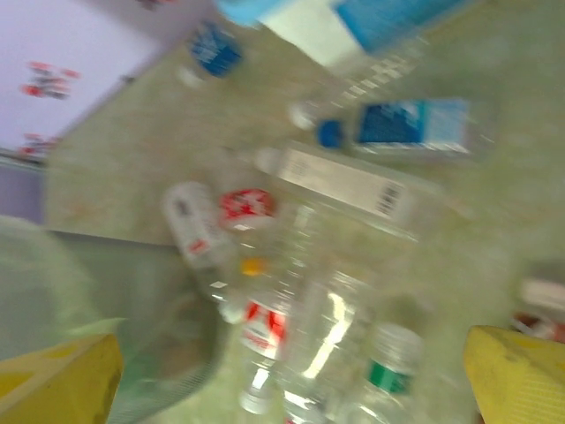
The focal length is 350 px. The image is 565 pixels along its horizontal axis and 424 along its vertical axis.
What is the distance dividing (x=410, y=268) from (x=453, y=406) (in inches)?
4.94

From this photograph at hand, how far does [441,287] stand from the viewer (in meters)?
0.32

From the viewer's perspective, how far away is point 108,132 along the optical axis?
684mm

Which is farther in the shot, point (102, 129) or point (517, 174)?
point (102, 129)

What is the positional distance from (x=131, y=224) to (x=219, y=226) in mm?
257

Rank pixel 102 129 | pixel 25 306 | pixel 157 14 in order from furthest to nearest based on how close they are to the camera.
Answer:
pixel 102 129, pixel 157 14, pixel 25 306

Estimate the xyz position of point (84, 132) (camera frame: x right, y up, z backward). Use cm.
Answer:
(-43.4, 17.4, -73.7)

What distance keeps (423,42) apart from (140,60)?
51.0 cm

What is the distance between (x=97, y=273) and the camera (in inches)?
13.25

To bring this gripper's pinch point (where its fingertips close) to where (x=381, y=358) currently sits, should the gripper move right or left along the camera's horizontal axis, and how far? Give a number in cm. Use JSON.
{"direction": "right", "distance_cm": 8.3}

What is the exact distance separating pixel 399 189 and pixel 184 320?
288mm

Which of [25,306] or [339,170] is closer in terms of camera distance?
[25,306]

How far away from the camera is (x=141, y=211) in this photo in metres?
0.59

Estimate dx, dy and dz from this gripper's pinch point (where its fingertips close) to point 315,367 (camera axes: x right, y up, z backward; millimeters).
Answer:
(28, -113, -236)

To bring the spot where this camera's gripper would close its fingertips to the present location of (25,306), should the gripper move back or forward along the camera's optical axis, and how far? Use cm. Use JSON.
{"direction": "forward", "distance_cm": 16.1}

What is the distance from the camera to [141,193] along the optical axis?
1.950 ft

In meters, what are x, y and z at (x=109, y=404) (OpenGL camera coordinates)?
(-0.046, -0.051, -0.090)

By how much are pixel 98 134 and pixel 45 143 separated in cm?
22.4

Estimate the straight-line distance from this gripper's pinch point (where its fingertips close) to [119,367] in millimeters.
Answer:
49

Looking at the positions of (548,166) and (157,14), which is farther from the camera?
(157,14)

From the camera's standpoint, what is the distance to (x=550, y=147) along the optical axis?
0.945ft

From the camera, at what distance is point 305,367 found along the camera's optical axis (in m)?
0.33

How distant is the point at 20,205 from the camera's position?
2.719 ft

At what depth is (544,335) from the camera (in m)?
0.27

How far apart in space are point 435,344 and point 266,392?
0.608 feet

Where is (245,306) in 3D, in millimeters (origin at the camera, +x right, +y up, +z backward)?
(-44, -106, -387)

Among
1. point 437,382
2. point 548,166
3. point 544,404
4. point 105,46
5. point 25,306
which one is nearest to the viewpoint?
point 544,404
